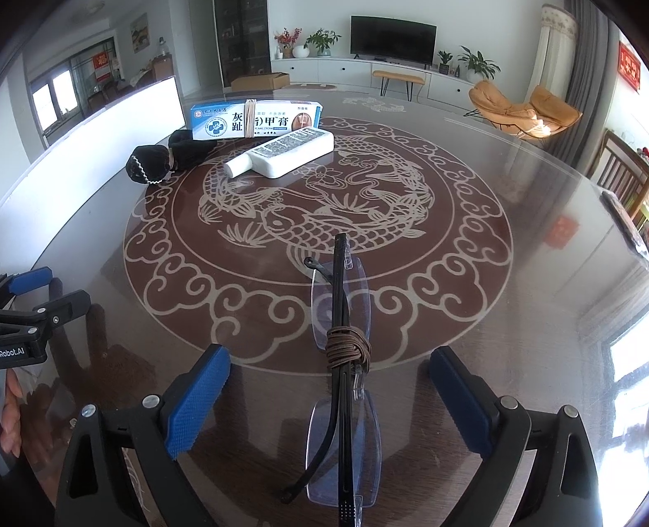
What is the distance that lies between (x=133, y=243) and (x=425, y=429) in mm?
238

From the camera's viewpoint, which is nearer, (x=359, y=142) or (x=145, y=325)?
(x=145, y=325)

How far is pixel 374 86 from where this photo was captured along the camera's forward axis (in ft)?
7.123

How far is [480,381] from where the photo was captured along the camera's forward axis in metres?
0.071

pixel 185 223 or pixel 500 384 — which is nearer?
pixel 500 384

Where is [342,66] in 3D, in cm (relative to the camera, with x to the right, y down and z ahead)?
(18.2, -210.2, 211.6)

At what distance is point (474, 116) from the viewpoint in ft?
4.912

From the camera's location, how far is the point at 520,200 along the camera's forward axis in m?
0.205

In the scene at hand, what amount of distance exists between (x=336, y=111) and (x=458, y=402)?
397mm

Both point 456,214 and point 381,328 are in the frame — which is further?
point 456,214

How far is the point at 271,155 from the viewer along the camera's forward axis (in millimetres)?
205

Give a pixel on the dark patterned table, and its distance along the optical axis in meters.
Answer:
(509,191), 0.215 meters

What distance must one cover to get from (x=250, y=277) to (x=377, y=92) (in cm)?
281.2

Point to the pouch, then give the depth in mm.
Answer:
(157, 162), 196 mm

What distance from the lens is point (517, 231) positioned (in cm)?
17.3

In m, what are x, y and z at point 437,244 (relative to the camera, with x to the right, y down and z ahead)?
(0.077, -0.014, 0.161)

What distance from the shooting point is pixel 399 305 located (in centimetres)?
13.2

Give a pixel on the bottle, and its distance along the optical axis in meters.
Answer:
[286,152], 0.212 meters

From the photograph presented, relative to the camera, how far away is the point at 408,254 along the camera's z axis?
0.156 metres

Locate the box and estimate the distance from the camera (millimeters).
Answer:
(258, 117), 234 millimeters

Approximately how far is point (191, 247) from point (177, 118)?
0.336 metres
